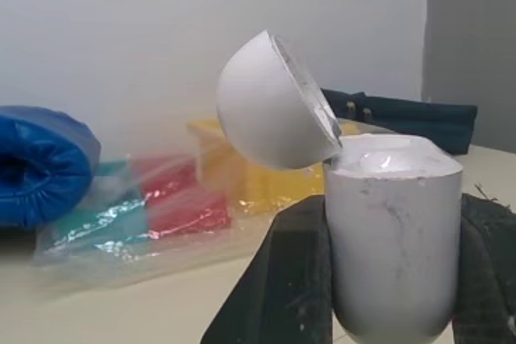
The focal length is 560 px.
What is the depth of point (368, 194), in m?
0.076
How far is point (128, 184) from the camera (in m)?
0.530
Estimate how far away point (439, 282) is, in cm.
7.9
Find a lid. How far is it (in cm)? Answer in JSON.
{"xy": [276, 115], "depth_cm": 7.8}
